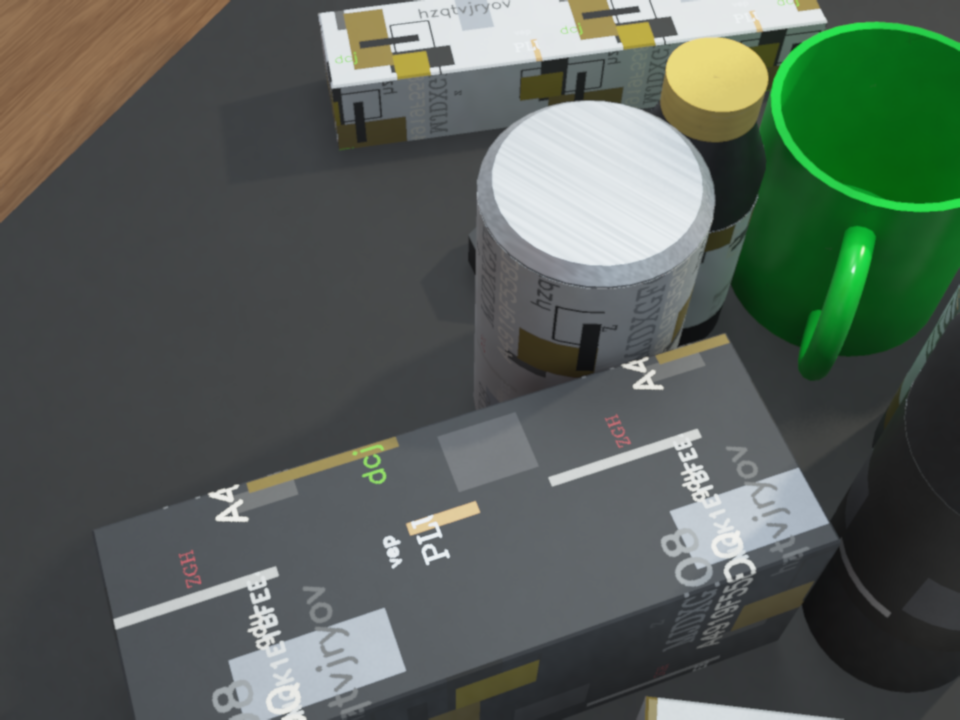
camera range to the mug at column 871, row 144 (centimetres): 47.8
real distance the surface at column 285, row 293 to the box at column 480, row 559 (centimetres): 17.7
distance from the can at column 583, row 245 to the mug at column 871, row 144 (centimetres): 19.4
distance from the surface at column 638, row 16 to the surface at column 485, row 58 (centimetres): 6.5
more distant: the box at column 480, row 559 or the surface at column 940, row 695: surface at column 940, row 695
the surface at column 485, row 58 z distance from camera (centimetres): 48.7
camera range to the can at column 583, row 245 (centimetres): 33.5
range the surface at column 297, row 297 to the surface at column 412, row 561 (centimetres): 16.8
